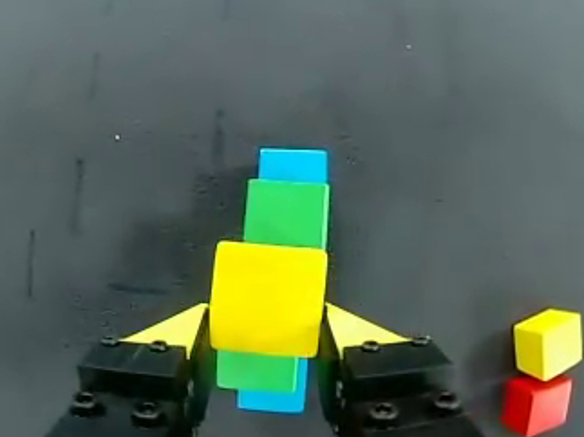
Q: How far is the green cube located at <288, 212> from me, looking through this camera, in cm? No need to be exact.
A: 14
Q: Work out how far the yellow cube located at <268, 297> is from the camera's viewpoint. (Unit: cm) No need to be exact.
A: 10
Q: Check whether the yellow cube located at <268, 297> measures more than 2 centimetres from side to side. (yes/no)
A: Yes.
